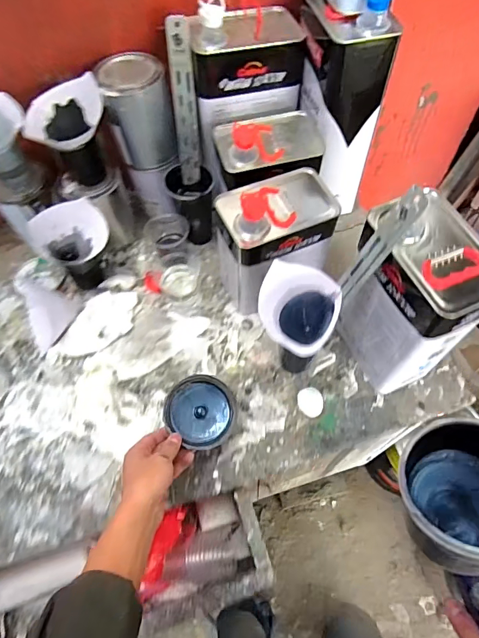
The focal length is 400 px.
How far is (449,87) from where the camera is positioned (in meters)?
0.74

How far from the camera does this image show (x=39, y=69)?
2.200ft

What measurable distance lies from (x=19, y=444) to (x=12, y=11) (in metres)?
0.61

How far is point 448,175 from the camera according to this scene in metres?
0.93

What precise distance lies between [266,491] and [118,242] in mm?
586

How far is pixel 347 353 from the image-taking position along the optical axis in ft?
2.23

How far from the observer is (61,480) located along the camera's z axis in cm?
58.8

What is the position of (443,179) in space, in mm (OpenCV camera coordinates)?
(478, -325, 939)

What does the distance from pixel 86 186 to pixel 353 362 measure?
53.3 cm

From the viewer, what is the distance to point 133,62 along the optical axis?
2.106 ft

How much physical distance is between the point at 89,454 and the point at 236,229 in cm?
39.6

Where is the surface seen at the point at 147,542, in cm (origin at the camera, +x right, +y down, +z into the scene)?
(-9.8, 23.9, 42.1)

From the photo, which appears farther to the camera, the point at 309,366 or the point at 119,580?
the point at 309,366

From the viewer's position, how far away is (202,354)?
2.225ft

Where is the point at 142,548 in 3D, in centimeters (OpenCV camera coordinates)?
(-9.9, 23.7, 40.6)

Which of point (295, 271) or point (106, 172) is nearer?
point (295, 271)

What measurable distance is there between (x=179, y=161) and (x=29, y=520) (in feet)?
1.98

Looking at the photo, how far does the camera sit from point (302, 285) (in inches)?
22.13

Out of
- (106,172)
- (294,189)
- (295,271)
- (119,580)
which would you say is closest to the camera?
(119,580)

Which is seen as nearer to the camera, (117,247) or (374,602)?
(117,247)

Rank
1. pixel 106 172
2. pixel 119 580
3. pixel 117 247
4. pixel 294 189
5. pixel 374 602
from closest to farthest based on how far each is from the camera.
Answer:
pixel 119 580 < pixel 294 189 < pixel 106 172 < pixel 117 247 < pixel 374 602

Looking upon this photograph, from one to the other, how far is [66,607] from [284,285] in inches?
16.64

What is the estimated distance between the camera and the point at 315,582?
1193mm
